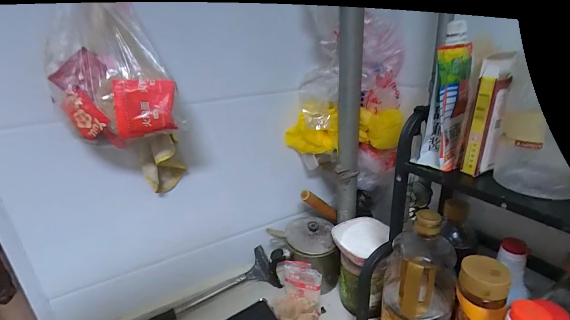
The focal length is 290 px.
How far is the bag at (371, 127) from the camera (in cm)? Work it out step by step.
Opposite edges: (284, 133), (402, 126)
Physical span ~ 24.1 cm
Span in pixels = sqrt((402 - 284)**2 + (133 - 126)**2) = 118 px
Depth = focal length * physical span / span in pixels = 290 * 24.1 / 118 = 59.2 cm
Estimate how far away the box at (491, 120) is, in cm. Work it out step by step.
Opposite edges: (500, 53), (475, 176)
Physical span ~ 14.6 cm
Span in pixels = sqrt((500 - 475)**2 + (176 - 53)**2) = 126 px
Depth = focal length * physical span / span in pixels = 290 * 14.6 / 126 = 33.6 cm
